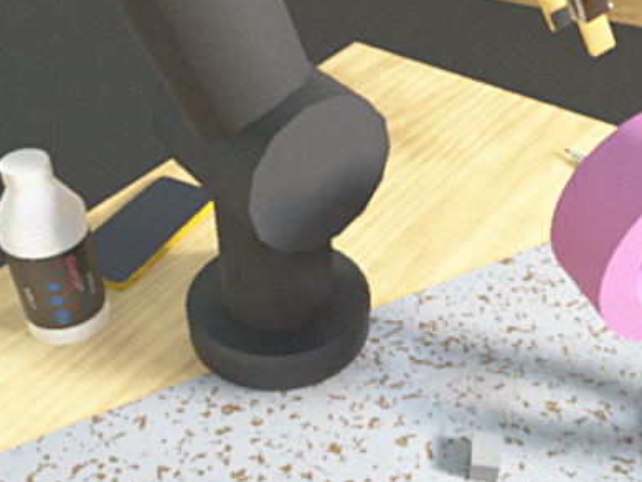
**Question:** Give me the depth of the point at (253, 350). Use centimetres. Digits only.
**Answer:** 53.2

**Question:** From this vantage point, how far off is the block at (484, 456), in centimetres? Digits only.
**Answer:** 48.5

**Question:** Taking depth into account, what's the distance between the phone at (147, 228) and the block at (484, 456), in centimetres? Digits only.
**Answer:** 34.7

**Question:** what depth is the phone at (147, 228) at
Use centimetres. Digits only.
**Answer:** 68.1

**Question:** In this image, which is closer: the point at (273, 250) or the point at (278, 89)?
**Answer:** point at (278, 89)

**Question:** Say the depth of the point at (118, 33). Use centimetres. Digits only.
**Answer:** 281.7

